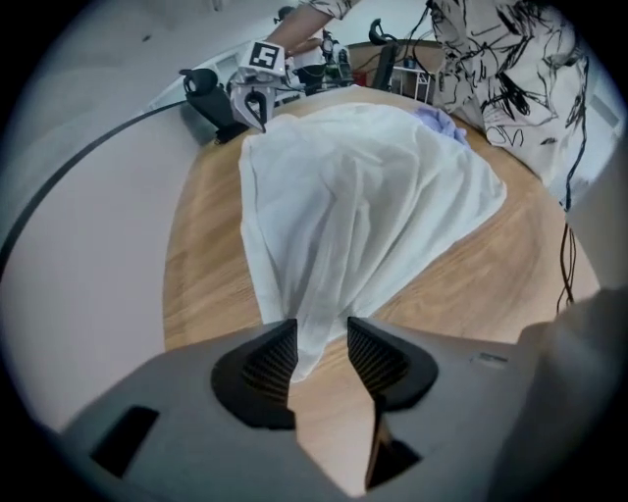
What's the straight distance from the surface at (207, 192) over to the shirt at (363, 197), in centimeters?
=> Somewhere around 31.2 centimeters.
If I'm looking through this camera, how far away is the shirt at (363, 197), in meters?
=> It's roughly 0.143 meters from the lens.
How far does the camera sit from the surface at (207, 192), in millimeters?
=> That's 260 millimeters.
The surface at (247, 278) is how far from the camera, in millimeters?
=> Its depth is about 152 millimeters.
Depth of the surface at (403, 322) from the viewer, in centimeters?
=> The surface at (403, 322) sits about 10.5 centimeters away.
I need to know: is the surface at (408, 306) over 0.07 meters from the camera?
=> Yes.
